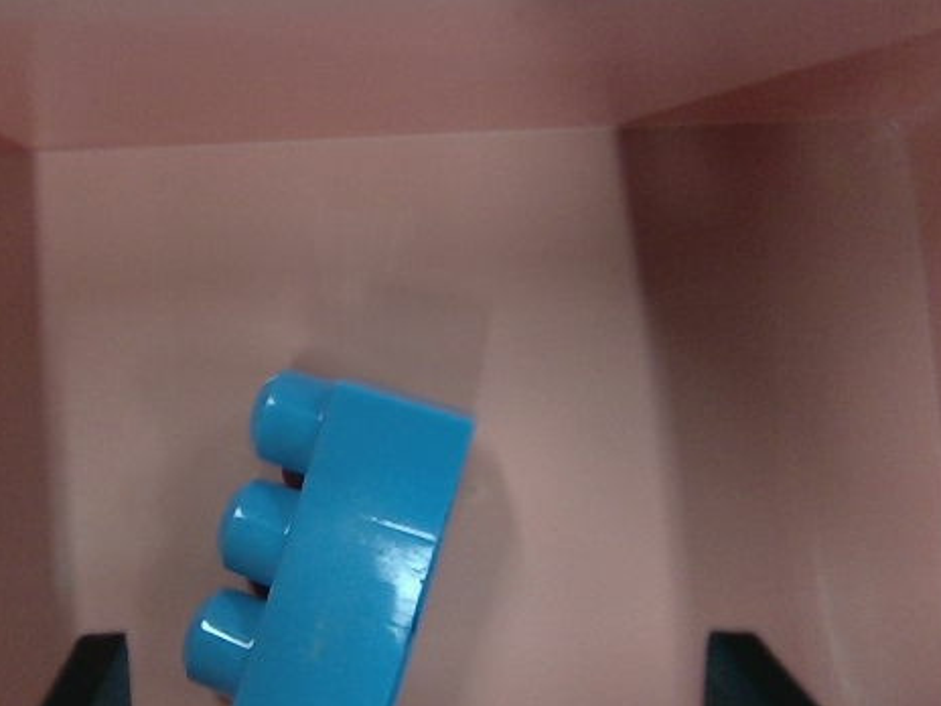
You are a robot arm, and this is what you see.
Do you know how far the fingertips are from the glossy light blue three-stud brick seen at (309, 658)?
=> About 0.088 m.
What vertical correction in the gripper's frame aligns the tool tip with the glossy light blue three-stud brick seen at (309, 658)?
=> Down: 0.040 m.
